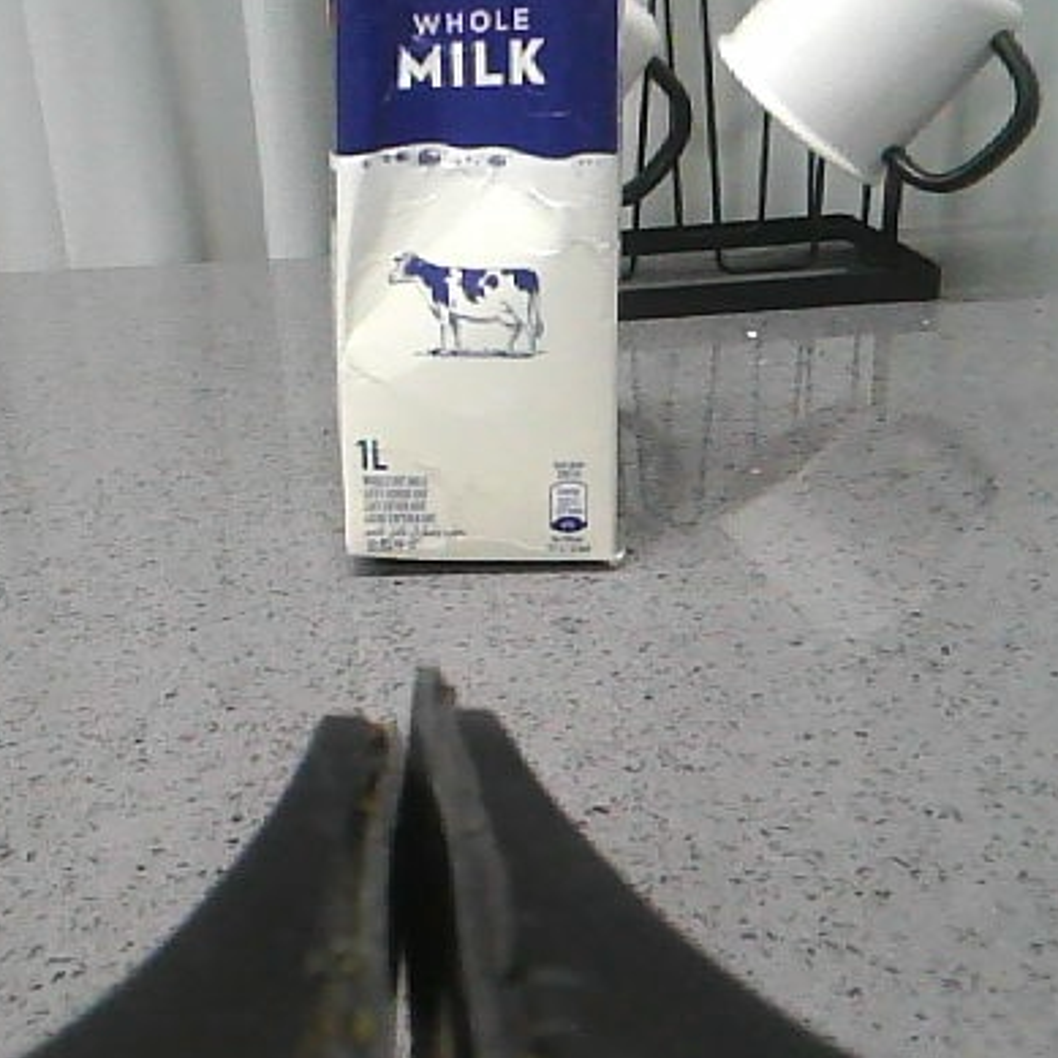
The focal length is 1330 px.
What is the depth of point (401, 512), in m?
0.362
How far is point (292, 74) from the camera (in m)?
0.744
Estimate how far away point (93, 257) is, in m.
0.796
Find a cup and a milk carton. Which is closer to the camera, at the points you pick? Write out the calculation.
Cup: pixel (882, 14), depth ≈ 52.1 cm
Milk carton: pixel (480, 12), depth ≈ 31.6 cm
Compare the depths: 31.6 < 52.1
Answer: milk carton
